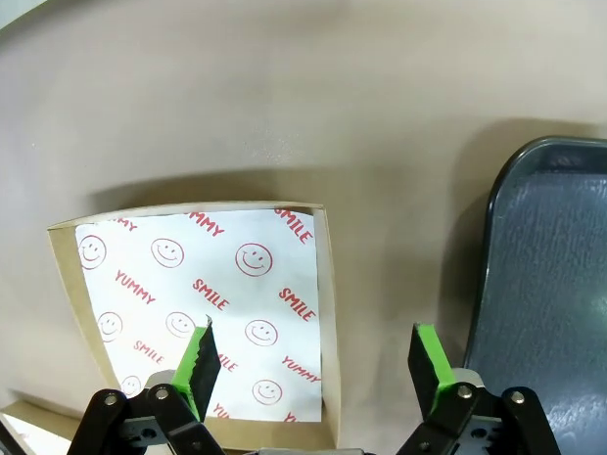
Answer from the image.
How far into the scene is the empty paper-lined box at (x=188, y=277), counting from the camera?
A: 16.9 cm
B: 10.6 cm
A

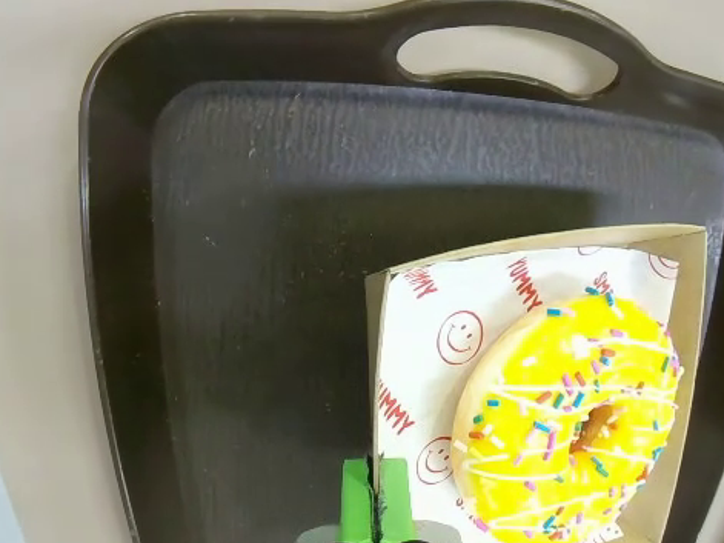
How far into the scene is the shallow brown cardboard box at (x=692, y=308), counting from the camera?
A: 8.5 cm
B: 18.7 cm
B

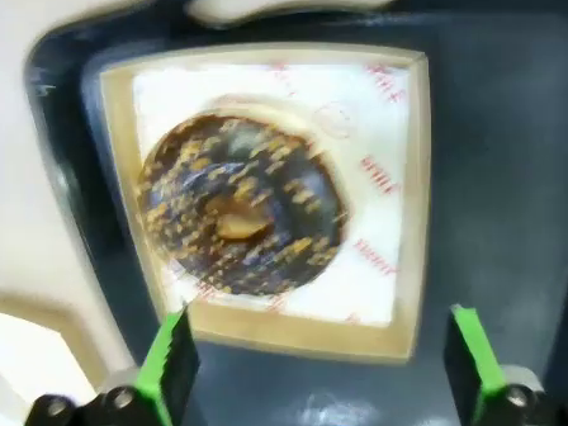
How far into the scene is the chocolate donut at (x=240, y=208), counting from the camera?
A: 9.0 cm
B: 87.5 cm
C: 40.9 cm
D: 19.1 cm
D

